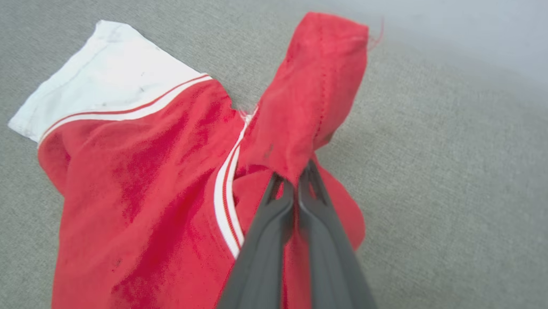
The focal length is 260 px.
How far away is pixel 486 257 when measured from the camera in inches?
7.20

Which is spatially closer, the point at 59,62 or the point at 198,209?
the point at 198,209

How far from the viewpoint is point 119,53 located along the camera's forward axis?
256mm

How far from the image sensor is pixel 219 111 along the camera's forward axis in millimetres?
226

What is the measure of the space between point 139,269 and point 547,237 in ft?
1.001

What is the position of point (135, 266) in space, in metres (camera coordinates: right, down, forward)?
(-0.085, 0.069, 0.164)

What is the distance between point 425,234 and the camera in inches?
7.48

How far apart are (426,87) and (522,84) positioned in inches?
11.67

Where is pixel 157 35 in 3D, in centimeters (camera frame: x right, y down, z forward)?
(-11.9, -12.1, 26.8)

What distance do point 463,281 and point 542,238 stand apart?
0.082m

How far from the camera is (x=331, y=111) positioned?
98mm

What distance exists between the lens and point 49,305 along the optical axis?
18.8cm

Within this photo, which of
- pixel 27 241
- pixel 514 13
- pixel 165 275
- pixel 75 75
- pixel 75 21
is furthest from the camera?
pixel 514 13

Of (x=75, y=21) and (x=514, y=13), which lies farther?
(x=514, y=13)

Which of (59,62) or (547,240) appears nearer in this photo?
(547,240)

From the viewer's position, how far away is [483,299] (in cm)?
17.4

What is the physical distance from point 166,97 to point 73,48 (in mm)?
127

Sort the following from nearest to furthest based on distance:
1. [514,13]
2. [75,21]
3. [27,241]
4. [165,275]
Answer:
[165,275], [27,241], [75,21], [514,13]

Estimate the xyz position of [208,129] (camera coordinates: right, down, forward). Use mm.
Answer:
(-54, -21, 217)

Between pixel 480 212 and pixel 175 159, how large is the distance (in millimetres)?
244

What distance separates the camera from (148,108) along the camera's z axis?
22.6 cm

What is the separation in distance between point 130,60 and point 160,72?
3.4 centimetres

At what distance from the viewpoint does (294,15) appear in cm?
28.6
